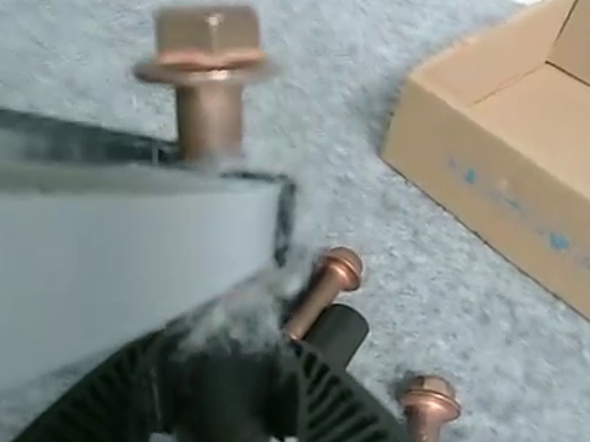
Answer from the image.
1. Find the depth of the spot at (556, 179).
approx. 25.3 cm
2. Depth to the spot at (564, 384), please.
approx. 25.0 cm
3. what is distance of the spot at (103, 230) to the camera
approx. 6.5 cm
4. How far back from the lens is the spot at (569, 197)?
approx. 25.2 cm
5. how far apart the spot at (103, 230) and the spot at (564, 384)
approx. 22.9 cm
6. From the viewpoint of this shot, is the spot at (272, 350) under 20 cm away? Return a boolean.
true
